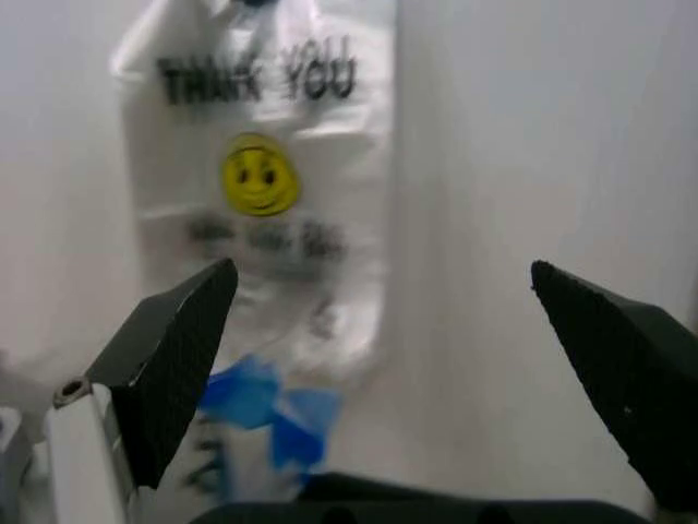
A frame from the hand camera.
measured depth of the garbage bag at (261,187) (centimeters) = 40.8
measured depth of the wall at (513,141) (centimeters) = 38.5
depth diff the spot at (37,342) - the spot at (531,413) (centimeters) = 14.1
the spot at (19,126) compared to the spot at (644,344), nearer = spot at (644,344)
the wall at (513,141)–the garbage bag at (261,187) distance (centimeters) = 28.4
